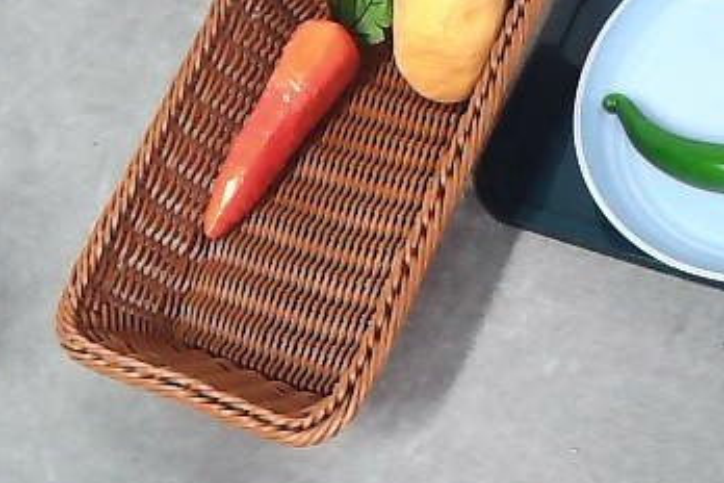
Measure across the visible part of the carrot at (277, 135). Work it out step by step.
Actual size ≈ 13.3 cm
Edges: (223, 234), (340, 23)
Size in pixels = √((340 - 223)² + (234 - 23)²) = 241 px
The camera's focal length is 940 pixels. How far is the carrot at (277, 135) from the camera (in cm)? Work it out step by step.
Distance from the camera = focal length × actual size / size in pixels = 940 × 13.3 / 241 = 51.9 cm
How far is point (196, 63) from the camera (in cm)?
51.2
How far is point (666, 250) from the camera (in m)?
0.45
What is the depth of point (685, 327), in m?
0.46
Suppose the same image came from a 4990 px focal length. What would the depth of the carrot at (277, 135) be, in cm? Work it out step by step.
Distance from the camera = focal length × actual size / size in pixels = 4990 × 13.3 / 241 = 275.4 cm
